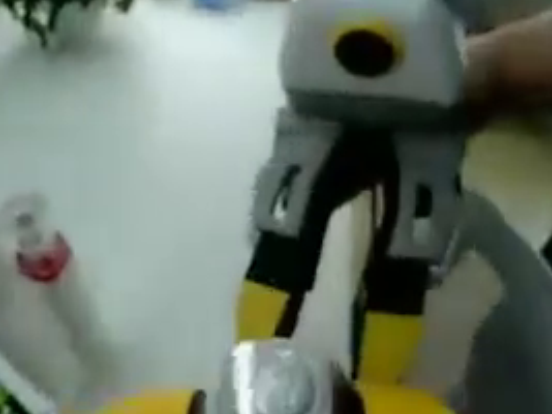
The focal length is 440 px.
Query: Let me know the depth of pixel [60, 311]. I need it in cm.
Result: 29.8 cm.
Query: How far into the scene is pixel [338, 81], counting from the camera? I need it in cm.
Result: 16.9 cm.
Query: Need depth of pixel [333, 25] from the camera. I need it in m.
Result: 0.147 m.
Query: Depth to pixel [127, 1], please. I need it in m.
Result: 0.914 m.
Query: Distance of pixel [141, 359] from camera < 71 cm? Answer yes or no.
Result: Yes.
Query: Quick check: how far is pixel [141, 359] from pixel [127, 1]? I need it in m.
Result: 0.859 m.
